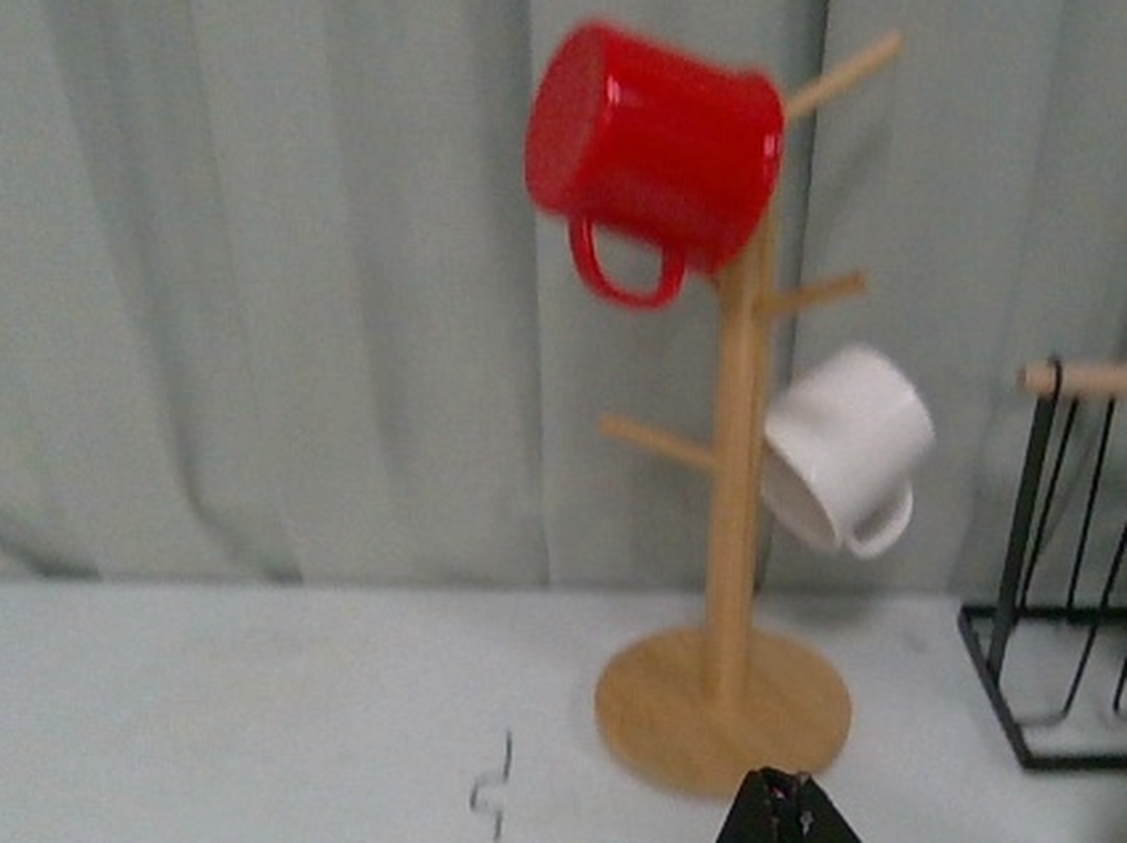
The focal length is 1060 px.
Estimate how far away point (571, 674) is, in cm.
55.4
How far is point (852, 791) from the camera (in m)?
0.482
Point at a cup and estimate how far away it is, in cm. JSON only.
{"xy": [653, 144], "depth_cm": 33.9}
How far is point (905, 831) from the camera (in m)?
0.461
